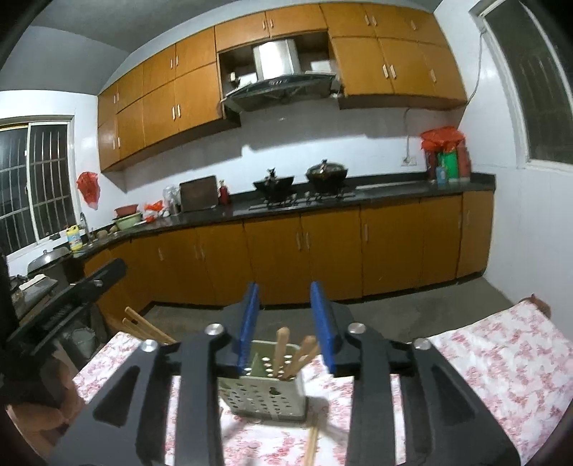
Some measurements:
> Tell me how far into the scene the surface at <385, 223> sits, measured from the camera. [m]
1.28
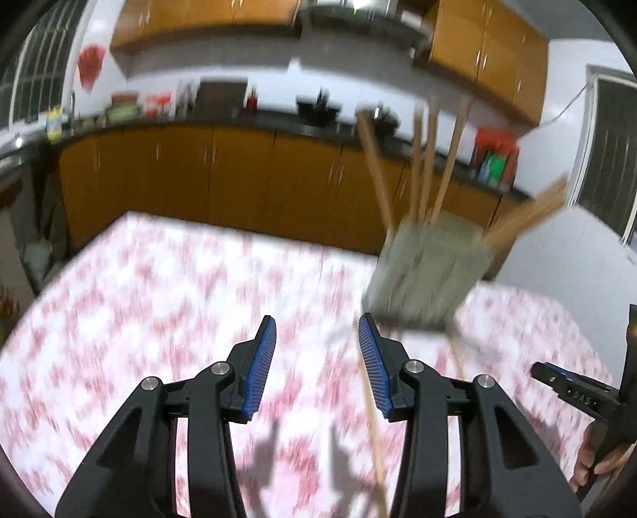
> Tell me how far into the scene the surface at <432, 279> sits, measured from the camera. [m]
0.26
